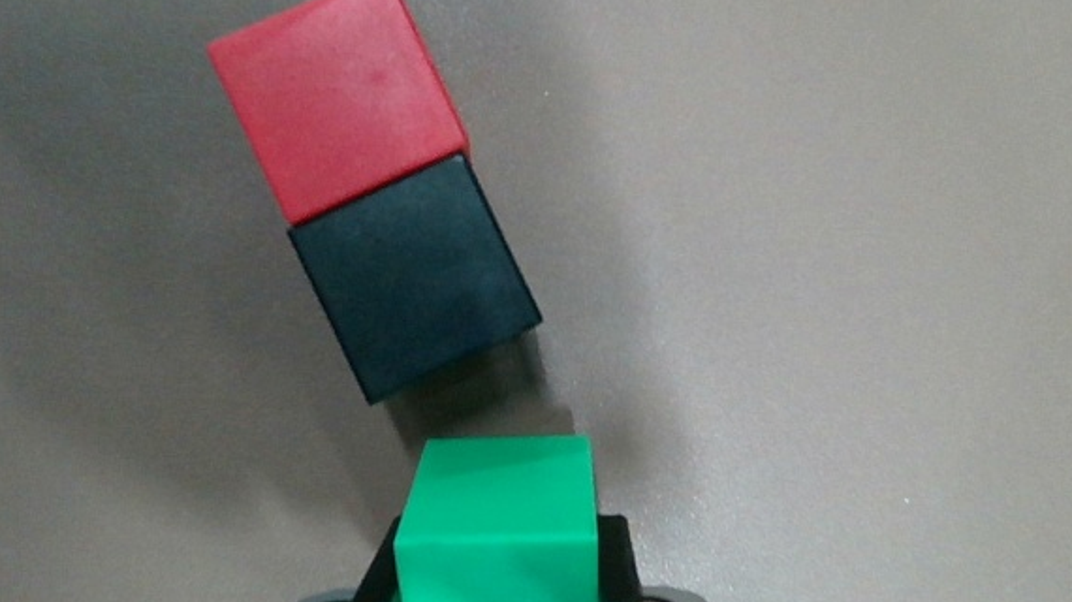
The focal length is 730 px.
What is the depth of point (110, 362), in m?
0.157
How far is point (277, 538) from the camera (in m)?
0.161
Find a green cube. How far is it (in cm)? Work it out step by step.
Location: (499, 586)
Endpoints: (398, 572), (597, 565)
Apparent size = √((597 − 398)² + (572 − 565)²) = 199 px
Physical size ≈ 3.4 cm
Distance from the camera = focal length × physical size ÷ apparent size = 730 × 3.4 ÷ 199 = 12.5 cm
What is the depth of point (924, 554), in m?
0.176
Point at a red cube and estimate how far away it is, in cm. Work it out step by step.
Location: (337, 89)
Endpoints: (247, 137), (432, 57)
Apparent size = √((432 − 247)² + (137 − 57)²) = 202 px
Physical size ≈ 3.4 cm
Distance from the camera = focal length × physical size ÷ apparent size = 730 × 3.4 ÷ 202 = 12.3 cm
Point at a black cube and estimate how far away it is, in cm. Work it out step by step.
Location: (414, 277)
Endpoints: (329, 319), (503, 237)
Apparent size = √((503 − 329)² + (319 − 237)²) = 192 px
Physical size ≈ 3.3 cm
Distance from the camera = focal length × physical size ÷ apparent size = 730 × 3.3 ÷ 192 = 12.5 cm
